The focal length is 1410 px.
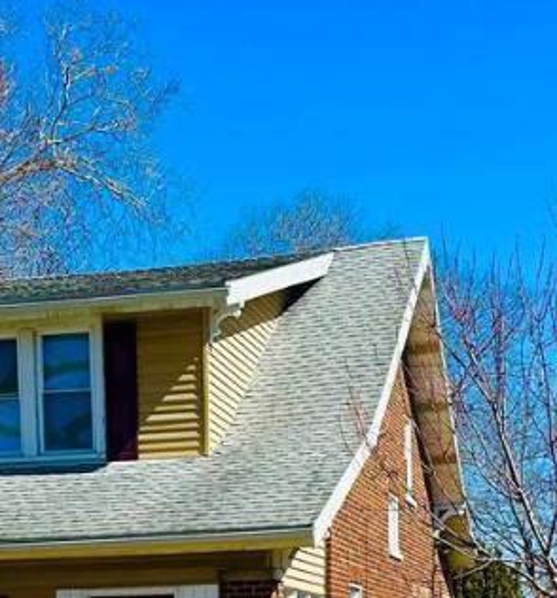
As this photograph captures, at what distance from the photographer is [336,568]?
1610 centimetres

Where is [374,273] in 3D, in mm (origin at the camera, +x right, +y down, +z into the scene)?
(1311, -337, 19760)

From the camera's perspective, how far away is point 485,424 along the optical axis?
1117 centimetres

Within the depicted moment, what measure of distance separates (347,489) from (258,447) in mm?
1521

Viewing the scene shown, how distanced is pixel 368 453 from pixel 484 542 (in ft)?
9.63

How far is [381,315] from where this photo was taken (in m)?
18.4

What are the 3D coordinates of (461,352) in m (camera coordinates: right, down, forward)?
(1.41, 0.43, 11.08)

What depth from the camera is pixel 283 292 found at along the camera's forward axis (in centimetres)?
1923

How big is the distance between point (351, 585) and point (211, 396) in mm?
3115

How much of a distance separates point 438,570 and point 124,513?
35.3ft

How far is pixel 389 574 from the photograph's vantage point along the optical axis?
19350mm

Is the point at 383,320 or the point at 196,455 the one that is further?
the point at 383,320

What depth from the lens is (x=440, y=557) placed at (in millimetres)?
24579

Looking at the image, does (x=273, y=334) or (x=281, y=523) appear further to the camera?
(x=273, y=334)

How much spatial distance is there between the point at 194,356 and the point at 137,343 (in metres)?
0.67

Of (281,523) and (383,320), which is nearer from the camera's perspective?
(281,523)

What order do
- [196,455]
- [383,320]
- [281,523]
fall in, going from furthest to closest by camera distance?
[383,320] → [196,455] → [281,523]

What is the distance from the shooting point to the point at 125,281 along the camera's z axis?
1762 cm

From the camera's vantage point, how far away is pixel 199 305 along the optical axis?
15.2 metres

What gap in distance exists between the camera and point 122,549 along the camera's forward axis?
13.5 m

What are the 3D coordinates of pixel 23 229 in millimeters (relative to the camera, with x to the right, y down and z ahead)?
(-5367, -1450, 29833)

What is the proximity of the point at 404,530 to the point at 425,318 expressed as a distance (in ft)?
10.5

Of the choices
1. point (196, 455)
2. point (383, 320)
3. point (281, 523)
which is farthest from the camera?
point (383, 320)
